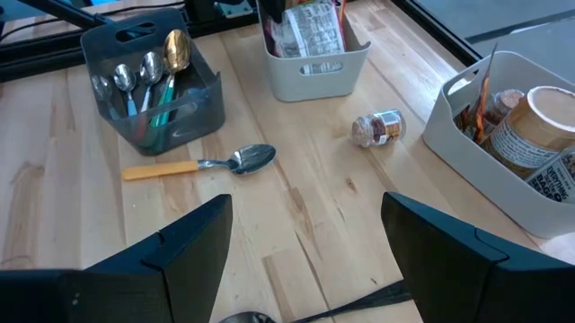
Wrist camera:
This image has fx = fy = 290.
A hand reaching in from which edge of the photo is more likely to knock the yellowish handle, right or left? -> Left
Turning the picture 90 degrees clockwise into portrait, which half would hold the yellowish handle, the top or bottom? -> Top
